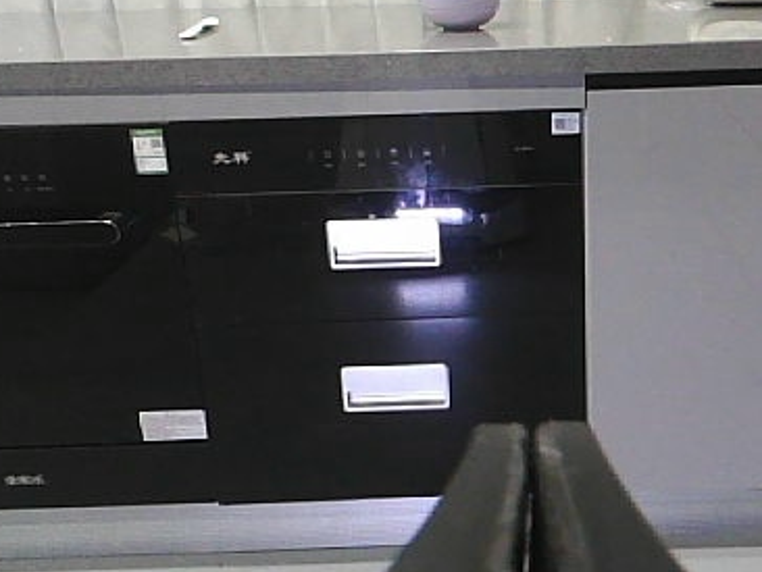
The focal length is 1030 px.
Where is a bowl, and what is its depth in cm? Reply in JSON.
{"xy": [459, 9], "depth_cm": 153.6}
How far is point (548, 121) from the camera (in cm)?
144.0
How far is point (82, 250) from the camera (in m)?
1.497
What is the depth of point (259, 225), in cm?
148.9
